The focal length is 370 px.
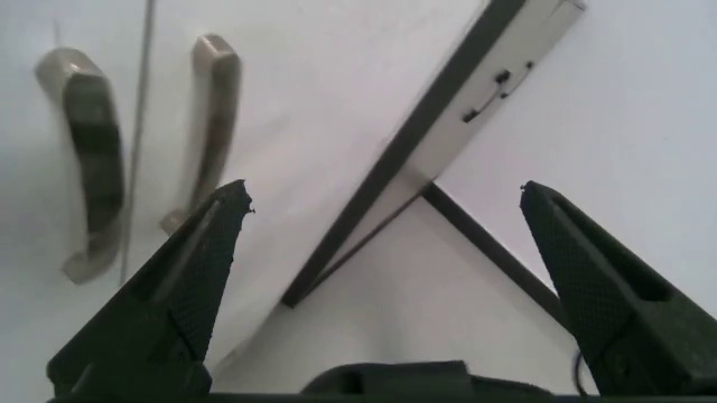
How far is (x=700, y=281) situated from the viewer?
90.6 cm
